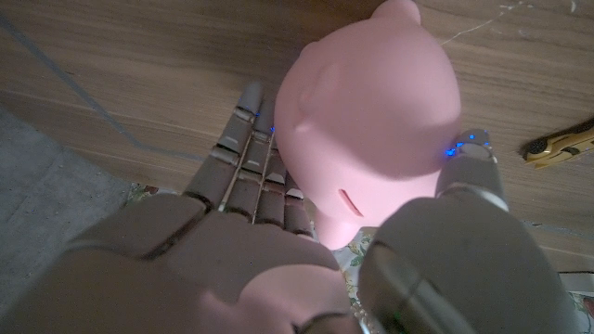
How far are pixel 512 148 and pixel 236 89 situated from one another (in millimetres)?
241

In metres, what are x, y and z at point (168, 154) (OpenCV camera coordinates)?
(-0.208, -0.029, 0.328)

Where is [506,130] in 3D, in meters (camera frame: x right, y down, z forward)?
(0.159, -0.031, 0.161)

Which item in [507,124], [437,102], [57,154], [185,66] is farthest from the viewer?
[57,154]

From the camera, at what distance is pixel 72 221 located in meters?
0.481

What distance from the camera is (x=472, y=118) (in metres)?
0.159

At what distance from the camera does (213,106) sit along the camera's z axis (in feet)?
0.705

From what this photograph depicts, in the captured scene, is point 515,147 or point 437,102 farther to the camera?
point 515,147

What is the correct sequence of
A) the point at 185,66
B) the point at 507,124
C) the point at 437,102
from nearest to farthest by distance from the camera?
the point at 437,102, the point at 507,124, the point at 185,66

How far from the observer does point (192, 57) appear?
0.572 feet

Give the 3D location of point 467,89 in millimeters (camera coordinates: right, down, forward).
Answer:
(115, -54, 143)

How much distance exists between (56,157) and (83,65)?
1.156 ft

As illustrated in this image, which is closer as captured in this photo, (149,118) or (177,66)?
(177,66)

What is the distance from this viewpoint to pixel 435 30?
0.121 metres

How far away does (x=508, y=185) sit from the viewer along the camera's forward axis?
0.207m

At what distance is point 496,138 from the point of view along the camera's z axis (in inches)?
6.61

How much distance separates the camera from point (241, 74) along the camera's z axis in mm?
176

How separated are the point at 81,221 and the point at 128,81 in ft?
1.599

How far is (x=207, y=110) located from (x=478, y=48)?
0.228 metres

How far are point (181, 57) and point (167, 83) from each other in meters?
0.042

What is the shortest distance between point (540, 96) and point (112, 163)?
1.990ft

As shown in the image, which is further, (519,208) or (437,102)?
(519,208)

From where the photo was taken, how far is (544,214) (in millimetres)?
230
